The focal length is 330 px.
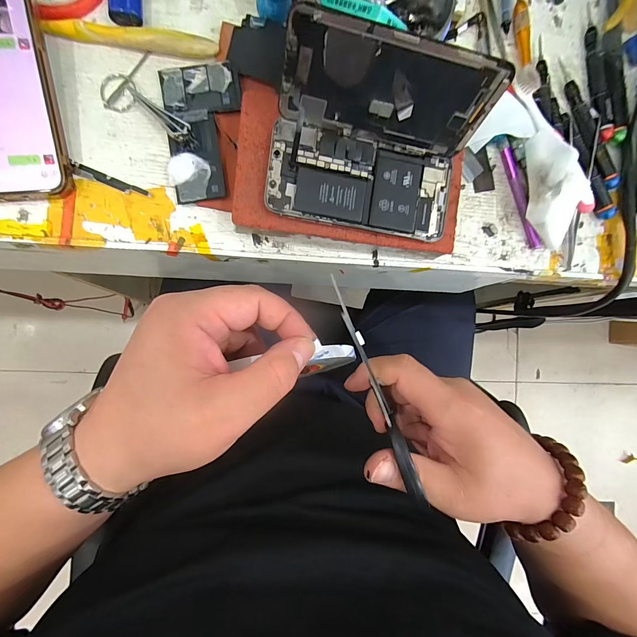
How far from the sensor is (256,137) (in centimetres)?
26.0

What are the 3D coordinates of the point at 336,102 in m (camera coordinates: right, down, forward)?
(0.011, -0.145, 0.243)

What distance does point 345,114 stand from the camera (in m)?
0.251

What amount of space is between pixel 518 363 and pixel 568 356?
0.204 m

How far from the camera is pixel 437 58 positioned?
0.712 ft

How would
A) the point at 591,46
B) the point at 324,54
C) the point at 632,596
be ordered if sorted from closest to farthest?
the point at 324,54
the point at 632,596
the point at 591,46

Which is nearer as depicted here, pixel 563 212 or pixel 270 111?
pixel 270 111

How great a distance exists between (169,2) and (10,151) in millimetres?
174

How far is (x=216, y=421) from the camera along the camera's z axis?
0.495 feet

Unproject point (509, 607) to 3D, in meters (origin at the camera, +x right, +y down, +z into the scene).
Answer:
(0.127, 0.193, 0.209)

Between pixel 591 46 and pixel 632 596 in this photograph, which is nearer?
pixel 632 596

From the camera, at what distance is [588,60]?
358mm

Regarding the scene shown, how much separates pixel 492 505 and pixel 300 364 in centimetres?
15.0

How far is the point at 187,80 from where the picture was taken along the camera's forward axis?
10.94 inches

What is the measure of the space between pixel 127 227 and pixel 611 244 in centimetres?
45.0

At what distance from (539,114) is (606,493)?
5.232ft

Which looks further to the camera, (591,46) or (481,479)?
(591,46)

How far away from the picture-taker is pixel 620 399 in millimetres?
1307

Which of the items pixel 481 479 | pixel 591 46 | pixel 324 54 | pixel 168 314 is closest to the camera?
pixel 168 314

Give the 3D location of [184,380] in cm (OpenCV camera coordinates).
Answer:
(-6.2, 2.9, 14.9)

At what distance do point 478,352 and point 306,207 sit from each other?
115.4cm

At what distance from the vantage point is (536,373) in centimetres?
123.0

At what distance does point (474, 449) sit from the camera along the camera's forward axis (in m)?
0.198
